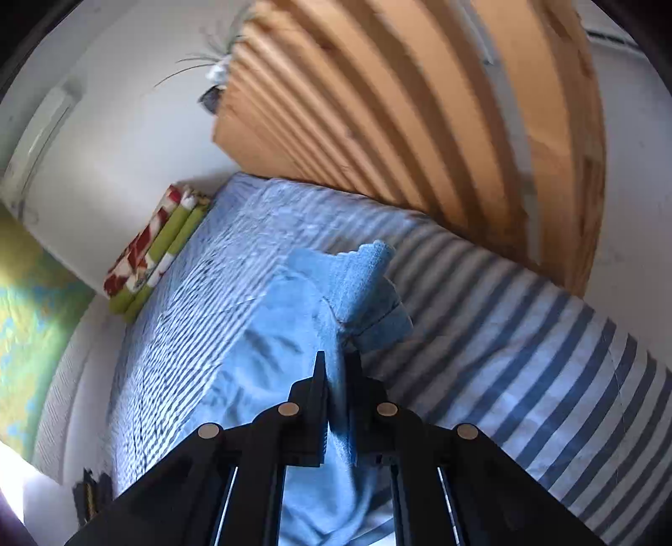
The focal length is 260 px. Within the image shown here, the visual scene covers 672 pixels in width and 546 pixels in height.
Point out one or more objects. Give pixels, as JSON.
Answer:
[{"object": "white wall", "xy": [126, 146]}, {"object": "shirt", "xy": [336, 302]}, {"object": "green patterned hanging", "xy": [24, 315]}]

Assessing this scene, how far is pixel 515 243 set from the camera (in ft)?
0.520

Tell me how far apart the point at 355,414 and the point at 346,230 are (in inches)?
9.66

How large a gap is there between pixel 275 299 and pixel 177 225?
43.02 inches

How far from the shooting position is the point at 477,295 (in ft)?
0.528

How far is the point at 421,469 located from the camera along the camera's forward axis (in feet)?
0.155

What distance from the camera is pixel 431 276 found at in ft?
0.631

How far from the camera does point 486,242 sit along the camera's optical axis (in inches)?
7.51

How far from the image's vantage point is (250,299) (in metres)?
0.346

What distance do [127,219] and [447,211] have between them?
1854 millimetres

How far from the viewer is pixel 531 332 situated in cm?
12.5

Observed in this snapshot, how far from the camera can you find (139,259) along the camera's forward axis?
1.037 metres

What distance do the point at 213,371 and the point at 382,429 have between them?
0.304m

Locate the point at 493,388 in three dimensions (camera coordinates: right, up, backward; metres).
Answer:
(0.091, -0.058, -0.123)

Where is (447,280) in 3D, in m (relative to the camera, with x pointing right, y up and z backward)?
(0.082, 0.006, -0.182)

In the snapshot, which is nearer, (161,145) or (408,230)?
(408,230)

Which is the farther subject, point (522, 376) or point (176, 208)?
point (176, 208)

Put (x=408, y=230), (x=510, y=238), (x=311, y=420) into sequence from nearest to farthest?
(x=311, y=420), (x=510, y=238), (x=408, y=230)
